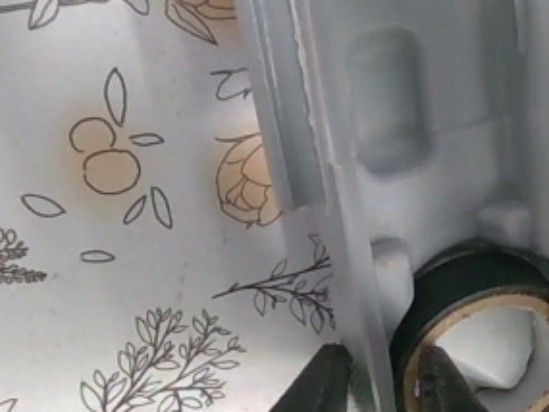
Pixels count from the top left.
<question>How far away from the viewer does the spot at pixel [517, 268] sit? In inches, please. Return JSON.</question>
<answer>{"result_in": 5.3}</answer>
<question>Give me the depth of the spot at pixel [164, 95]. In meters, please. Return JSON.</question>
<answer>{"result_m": 0.128}</answer>
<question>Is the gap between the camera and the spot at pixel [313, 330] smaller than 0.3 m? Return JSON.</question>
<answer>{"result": true}</answer>
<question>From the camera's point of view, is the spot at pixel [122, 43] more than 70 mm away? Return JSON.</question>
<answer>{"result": true}</answer>
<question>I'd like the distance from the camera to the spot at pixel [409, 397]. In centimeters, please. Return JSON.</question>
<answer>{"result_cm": 13.3}</answer>
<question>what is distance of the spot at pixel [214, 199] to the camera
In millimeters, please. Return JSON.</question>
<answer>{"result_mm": 135}</answer>
